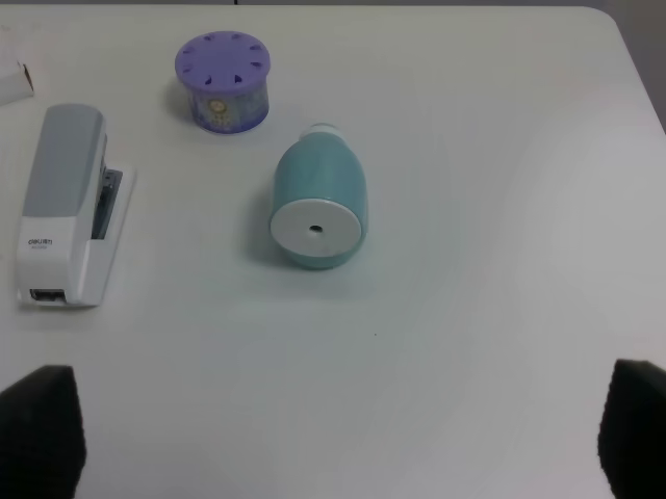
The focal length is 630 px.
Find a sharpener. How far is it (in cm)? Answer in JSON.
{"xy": [317, 203], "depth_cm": 38.9}
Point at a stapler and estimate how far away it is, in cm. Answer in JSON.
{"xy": [72, 203], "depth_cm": 39.1}
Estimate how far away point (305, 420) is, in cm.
38.1
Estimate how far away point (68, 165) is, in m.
0.405
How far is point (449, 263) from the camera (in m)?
0.458
